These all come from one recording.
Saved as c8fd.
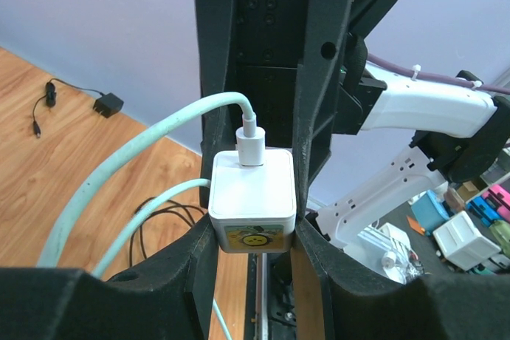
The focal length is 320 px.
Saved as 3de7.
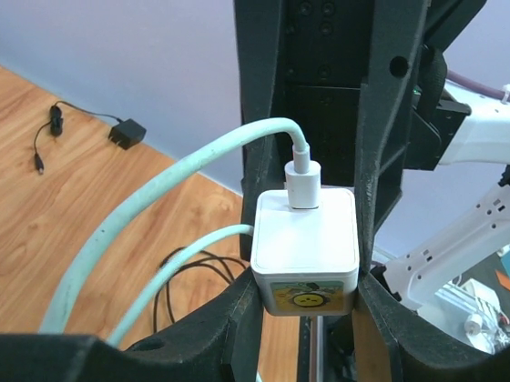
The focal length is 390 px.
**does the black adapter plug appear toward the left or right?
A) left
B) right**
A

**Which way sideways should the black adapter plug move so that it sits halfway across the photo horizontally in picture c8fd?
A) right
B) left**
A

